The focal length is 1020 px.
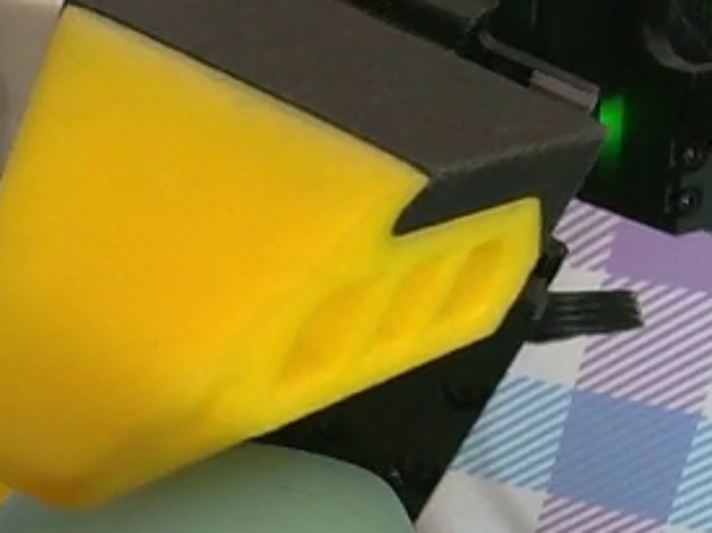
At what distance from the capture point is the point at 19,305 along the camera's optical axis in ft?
0.252

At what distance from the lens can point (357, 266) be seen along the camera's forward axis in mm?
84

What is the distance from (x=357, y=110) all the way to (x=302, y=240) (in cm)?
1.6

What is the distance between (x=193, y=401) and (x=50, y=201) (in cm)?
2.0

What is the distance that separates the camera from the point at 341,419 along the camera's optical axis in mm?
150

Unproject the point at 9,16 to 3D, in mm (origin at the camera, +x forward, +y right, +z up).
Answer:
(161, -56, 40)

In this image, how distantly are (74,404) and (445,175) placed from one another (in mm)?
35

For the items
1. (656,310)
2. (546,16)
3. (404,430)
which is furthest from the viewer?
(656,310)

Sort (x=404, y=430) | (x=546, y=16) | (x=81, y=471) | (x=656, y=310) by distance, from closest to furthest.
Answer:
(x=81, y=471)
(x=404, y=430)
(x=546, y=16)
(x=656, y=310)

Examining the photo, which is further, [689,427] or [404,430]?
[689,427]

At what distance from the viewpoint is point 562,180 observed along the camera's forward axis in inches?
4.24

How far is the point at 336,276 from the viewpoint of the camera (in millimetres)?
82

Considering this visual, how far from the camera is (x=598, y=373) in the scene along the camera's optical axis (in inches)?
30.43

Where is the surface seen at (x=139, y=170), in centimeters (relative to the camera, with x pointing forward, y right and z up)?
(8.1, -1.7, 0.8)

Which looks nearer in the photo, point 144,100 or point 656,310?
point 144,100

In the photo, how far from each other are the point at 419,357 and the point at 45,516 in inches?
1.63

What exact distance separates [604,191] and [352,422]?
0.385 ft

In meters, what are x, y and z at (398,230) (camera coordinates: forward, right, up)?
(0.085, 0.003, 0.003)

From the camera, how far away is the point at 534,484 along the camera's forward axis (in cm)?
80.1

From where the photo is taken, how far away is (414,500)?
15.6cm

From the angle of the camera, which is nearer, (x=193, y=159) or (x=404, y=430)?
(x=193, y=159)

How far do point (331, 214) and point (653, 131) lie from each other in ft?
0.538

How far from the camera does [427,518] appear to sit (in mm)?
822
